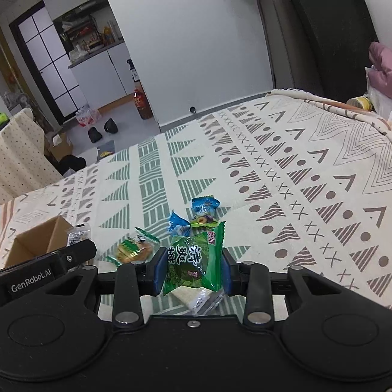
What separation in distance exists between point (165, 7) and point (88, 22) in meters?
1.889

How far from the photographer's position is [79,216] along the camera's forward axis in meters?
0.480

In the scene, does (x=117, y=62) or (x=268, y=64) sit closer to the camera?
(x=268, y=64)

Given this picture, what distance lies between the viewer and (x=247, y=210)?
357 millimetres

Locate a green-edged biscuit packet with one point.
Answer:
[135, 249]

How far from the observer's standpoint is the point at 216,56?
132.1 cm

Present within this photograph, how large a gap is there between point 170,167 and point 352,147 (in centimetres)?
39.3

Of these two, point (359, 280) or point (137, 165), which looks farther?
point (137, 165)

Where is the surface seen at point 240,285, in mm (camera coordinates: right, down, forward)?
(19, 38, 89)

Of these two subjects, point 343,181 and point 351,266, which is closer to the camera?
point 351,266

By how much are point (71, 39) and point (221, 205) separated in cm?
319.2

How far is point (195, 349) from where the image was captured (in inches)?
1.79

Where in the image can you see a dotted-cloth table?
[0,169]

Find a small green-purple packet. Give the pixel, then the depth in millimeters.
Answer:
(202, 222), 350 millimeters

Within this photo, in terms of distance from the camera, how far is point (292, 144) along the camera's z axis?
425 mm

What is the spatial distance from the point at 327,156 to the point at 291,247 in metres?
0.209

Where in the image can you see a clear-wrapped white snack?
(199, 297)

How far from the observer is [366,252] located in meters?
0.230

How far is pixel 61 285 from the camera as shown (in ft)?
0.235

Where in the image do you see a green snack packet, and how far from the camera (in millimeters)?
(195,262), 128 millimeters

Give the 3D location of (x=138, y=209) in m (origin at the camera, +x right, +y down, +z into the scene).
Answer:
(-0.117, 0.026, 0.447)

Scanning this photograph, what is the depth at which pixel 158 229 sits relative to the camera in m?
0.387
